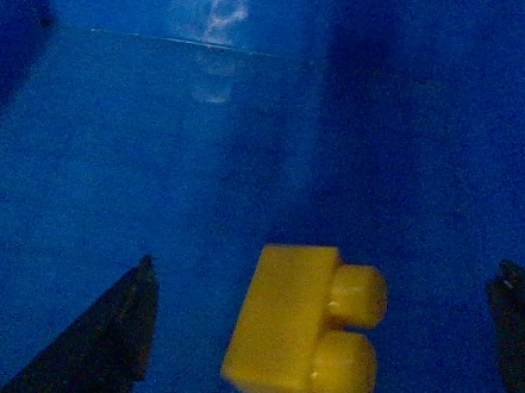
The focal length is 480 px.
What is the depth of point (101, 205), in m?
0.268
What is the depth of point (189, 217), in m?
0.267
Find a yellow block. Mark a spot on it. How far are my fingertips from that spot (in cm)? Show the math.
Where the fingertips would meet: pixel (318, 286), depth ~ 10.0 cm
Yellow block: pixel (302, 328), depth ~ 18.8 cm
Ahead = object depth - fingertip depth = 18.8 - 10.0 = 8.8 cm
Right of the fingertips ~ 0.2 cm
Down from the fingertips ~ 3.6 cm
Total distance = sqrt(ahead**2 + right**2 + down**2) = sqrt(8.8**2 + 0.2**2 + 3.6**2) = 9.5 cm
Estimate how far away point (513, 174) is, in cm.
26.4
